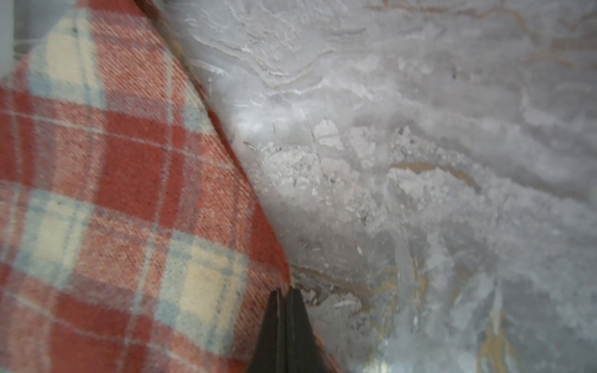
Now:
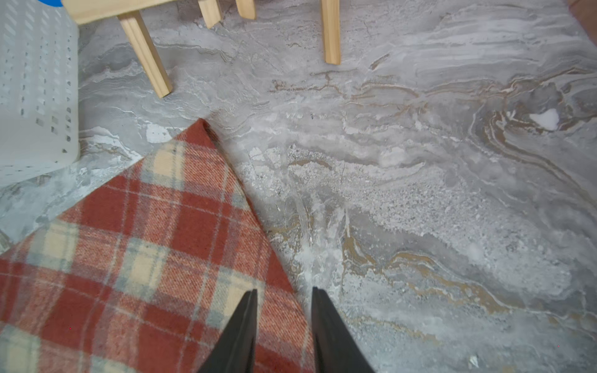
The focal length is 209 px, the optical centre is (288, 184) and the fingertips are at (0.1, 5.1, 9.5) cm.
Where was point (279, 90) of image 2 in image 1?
[389, 8]
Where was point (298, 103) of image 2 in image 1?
[428, 41]
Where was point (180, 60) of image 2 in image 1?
out of view
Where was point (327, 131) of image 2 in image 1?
[482, 111]
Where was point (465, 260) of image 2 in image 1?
out of view
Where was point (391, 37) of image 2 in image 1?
out of view
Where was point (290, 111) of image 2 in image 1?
[408, 56]
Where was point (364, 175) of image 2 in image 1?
[552, 218]
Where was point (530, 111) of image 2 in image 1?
out of view
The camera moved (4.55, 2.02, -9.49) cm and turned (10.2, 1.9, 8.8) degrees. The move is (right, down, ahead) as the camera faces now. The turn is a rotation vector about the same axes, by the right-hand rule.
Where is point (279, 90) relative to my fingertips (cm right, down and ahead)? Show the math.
Match in image 1: (389, 8)
Lens distortion: small
With the camera's turn undone = (389, 8) rotated by (-10.2, -1.9, -8.8) degrees = (347, 55)
Parallax in x = 347 - 279 = 68 px
Pixels from centre = 347 - 288 = 59 px
Depth = (focal length * move right - pixels from centre * move ahead) / parallax = (209 * 4.55 - 59 * (-9.49)) / 68 = (950.95 - (-559.91)) / 68 = 1510.86 / 68 = 22.2 cm
Right of the camera: about -1.0 cm
Down from the camera: about -9.3 cm
Offset = (right, down, depth) - fingertips = (-1.0, -9.3, 22.2) - (0.1, 5.1, 9.5) = (-1.1, -14.4, 12.7) cm
Is that point where the fingertips would close? no
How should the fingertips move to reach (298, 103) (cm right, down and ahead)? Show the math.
Match in image 1: (428, 41)
Lens distortion: small
With the camera's turn undone = (428, 41) rotated by (-10.2, -1.9, -8.8) degrees = (387, 76)
Parallax in x = 387 - 298 = 89 px
Pixels from centre = 387 - 288 = 99 px
Depth = (focal length * move right - pixels from centre * move ahead) / parallax = (209 * 4.55 - 99 * (-9.49)) / 89 = (950.95 - (-939.51)) / 89 = 1890.46 / 89 = 21.2 cm
Right of the camera: about 1.0 cm
Down from the camera: about -7.6 cm
Offset = (right, down, depth) - fingertips = (1.0, -7.6, 21.2) - (0.1, 5.1, 9.5) = (0.9, -12.7, 11.7) cm
Is that point where the fingertips would close? no
